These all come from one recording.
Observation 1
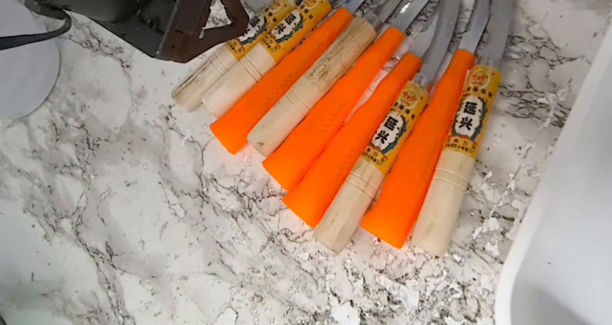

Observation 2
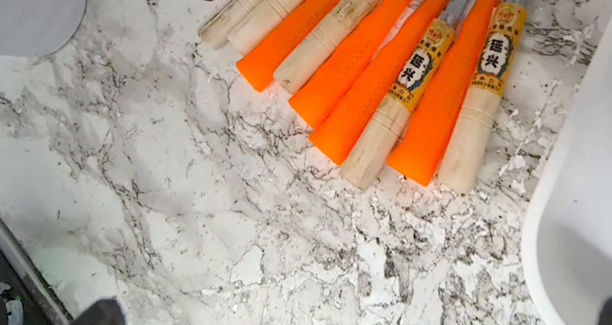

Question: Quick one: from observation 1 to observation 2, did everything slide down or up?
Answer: Up.

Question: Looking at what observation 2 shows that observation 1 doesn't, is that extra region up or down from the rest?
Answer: Down.

